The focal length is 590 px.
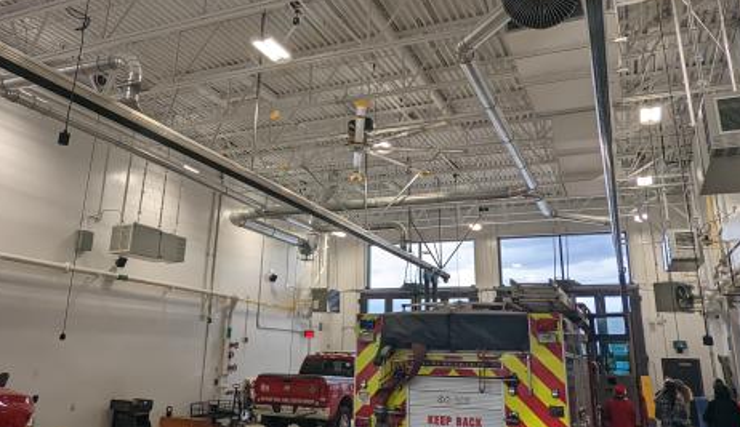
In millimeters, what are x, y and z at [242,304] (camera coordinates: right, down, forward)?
(-3631, 2534, 16937)

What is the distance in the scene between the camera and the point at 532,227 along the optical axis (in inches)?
838

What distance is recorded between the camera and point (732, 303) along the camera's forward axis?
12.9 meters

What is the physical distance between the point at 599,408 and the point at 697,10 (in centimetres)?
617

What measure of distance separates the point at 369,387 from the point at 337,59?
5181mm

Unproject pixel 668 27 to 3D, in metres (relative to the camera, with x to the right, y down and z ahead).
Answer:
(4.75, -2.98, 9.37)

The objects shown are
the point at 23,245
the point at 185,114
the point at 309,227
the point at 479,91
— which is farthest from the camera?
the point at 309,227

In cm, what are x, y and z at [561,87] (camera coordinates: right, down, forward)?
(254, -171, 786)

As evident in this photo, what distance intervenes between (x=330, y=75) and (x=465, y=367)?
662 cm

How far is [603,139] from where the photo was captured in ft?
21.2

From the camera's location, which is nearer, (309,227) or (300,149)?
(300,149)

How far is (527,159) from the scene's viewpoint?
15423 millimetres

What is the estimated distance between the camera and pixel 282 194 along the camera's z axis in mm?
9325

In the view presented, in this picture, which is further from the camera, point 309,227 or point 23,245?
point 309,227

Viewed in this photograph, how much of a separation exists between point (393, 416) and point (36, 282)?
7.87 meters

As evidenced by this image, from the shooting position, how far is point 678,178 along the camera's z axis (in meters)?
15.0

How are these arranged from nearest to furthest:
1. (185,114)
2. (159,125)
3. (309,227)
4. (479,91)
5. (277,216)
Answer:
(159,125) → (479,91) → (185,114) → (277,216) → (309,227)

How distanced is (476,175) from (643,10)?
8.13 m

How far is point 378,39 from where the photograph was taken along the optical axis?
884 cm

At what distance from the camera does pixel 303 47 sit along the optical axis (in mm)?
9861

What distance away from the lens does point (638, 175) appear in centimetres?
1428

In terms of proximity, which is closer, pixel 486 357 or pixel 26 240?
pixel 486 357

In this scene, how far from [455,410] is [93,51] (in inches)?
304
